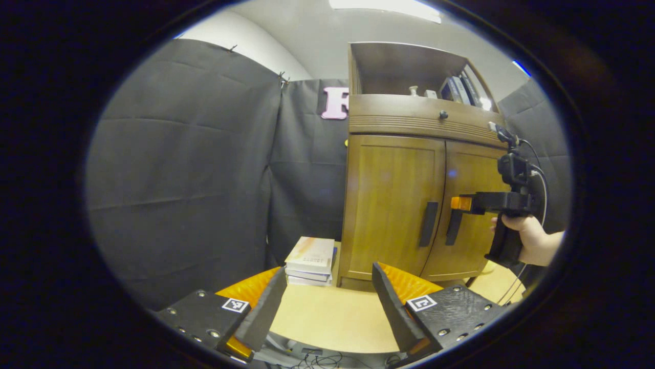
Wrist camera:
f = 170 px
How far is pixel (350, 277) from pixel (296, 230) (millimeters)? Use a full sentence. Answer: As the crow flies, pixel (350, 277) to pixel (296, 230) is 758 mm.
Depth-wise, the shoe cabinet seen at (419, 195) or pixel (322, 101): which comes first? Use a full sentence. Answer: Checking the shoe cabinet seen at (419, 195) against pixel (322, 101), the one with less depth is the shoe cabinet seen at (419, 195).
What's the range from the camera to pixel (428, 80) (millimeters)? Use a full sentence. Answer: Pixel (428, 80) sits 663 mm from the camera.
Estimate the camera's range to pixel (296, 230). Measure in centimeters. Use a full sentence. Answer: Measured from the camera, pixel (296, 230) is 123.7 cm away.
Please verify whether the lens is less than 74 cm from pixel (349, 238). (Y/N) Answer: Y.
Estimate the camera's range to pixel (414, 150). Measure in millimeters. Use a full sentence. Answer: The distance from the camera to pixel (414, 150) is 458 mm.
